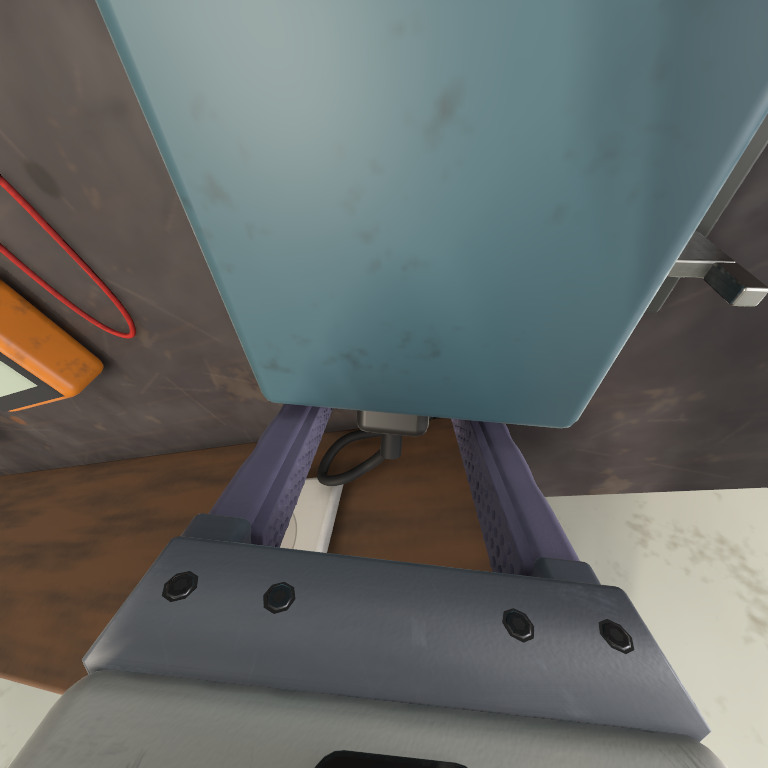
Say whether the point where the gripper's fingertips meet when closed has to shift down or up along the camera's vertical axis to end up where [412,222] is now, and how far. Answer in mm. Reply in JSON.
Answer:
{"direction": "up", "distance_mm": 33}

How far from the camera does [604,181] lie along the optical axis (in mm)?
55

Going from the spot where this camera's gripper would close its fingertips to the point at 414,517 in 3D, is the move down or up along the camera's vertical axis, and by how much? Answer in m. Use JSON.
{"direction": "down", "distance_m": 0.068}

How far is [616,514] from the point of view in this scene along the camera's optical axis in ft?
4.748

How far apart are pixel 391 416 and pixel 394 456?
0.082 feet

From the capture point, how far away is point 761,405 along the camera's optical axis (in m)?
0.177

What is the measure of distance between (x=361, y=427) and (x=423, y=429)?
3.0 centimetres

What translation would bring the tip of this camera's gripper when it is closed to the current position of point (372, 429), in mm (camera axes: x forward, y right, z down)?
(-5, -11, 20)

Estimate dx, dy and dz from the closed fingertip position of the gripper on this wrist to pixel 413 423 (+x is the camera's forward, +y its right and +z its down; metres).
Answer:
(-0.010, 0.008, 0.016)

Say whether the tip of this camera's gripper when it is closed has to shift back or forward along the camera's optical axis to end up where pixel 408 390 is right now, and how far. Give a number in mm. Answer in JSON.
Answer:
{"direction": "back", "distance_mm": 71}

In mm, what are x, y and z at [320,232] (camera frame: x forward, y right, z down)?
(67, -13, -30)

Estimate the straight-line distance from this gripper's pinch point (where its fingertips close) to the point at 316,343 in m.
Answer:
0.084

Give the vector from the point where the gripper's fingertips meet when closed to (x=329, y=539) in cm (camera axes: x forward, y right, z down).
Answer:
(1.5, -3.5, 8.2)

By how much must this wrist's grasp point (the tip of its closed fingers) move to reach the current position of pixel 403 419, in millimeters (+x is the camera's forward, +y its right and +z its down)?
(-10, 4, 14)

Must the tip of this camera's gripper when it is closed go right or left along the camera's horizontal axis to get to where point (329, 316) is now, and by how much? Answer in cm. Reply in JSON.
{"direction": "left", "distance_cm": 1.9}

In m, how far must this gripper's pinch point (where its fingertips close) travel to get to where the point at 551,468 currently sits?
0.151

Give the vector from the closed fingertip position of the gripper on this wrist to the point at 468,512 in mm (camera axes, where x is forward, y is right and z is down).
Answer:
(0, 37, 62)

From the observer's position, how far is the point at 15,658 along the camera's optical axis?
0.210m

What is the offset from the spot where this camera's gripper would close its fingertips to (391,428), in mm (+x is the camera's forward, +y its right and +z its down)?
(-7, -2, 19)
